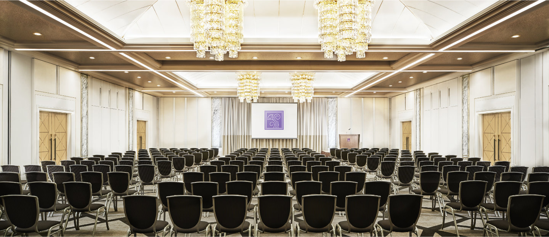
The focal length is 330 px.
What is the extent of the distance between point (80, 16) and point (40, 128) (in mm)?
5363

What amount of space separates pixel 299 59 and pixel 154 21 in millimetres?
4588

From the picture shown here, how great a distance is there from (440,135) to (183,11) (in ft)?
39.2

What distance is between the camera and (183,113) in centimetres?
2064

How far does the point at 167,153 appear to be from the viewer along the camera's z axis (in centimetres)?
1122

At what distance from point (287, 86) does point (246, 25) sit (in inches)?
394

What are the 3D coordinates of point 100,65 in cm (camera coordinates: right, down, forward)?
(-598, -181, 1146)

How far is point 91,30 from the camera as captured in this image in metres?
7.18

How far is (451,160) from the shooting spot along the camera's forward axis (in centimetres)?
920

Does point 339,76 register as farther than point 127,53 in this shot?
Yes

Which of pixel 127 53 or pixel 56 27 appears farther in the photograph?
pixel 127 53

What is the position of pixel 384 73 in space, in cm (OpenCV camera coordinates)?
(418, -170, 1268)

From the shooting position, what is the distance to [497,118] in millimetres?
11133

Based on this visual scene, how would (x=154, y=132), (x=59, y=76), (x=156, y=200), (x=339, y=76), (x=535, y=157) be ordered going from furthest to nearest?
1. (x=154, y=132)
2. (x=339, y=76)
3. (x=59, y=76)
4. (x=535, y=157)
5. (x=156, y=200)

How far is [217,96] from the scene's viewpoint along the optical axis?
2044cm

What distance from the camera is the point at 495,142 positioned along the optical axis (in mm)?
11273

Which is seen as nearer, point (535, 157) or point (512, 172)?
point (512, 172)

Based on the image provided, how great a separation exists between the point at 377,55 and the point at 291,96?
1037 centimetres

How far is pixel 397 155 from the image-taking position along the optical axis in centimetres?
1075

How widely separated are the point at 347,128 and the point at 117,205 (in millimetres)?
16009

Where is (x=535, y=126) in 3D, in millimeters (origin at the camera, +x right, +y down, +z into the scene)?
(7115, 228, 9078)

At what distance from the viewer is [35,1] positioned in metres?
5.63

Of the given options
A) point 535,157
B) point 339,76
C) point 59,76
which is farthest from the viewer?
point 339,76
